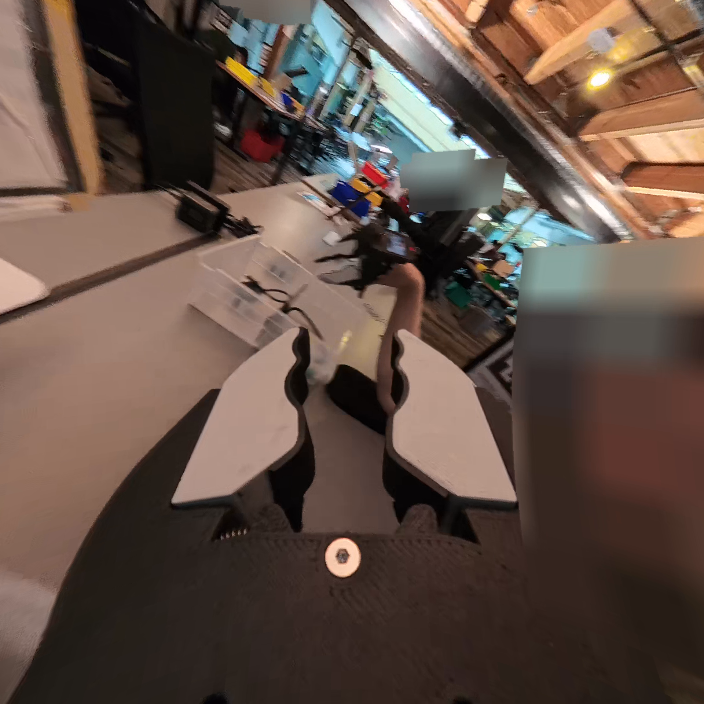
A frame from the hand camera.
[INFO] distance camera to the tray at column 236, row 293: 49 cm.
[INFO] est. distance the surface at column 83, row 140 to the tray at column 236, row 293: 24 cm.
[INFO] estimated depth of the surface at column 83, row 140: 33 cm.
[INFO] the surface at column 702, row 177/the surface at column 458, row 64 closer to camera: The surface at column 702, row 177.
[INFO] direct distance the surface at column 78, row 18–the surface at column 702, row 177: 672 cm.
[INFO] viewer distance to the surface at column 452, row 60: 464 cm.
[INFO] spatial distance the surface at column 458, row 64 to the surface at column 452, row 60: 11 cm.
